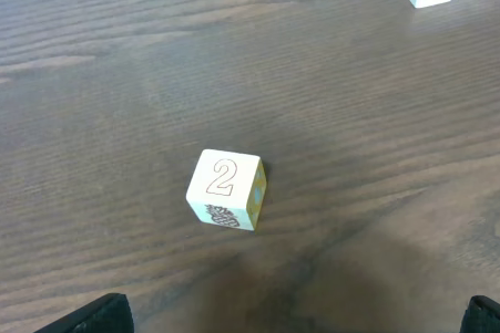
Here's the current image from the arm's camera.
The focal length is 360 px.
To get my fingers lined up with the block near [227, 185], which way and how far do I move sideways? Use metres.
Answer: left: 0.031 metres
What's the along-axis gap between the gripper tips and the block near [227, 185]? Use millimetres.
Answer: 85 millimetres
